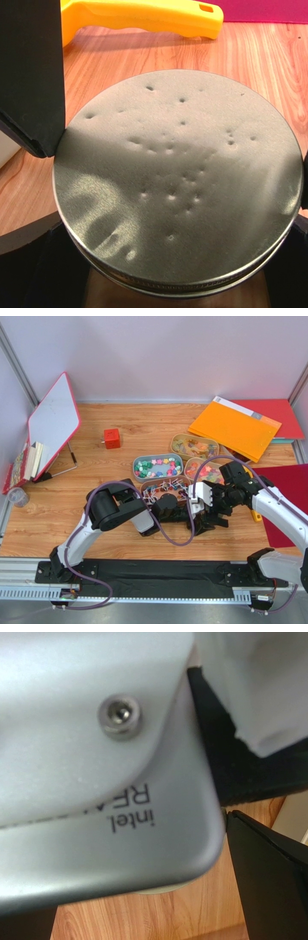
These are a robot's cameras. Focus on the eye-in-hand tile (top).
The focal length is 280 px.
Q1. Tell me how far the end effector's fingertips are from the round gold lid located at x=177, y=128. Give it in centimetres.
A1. Distance is 6.4 cm.

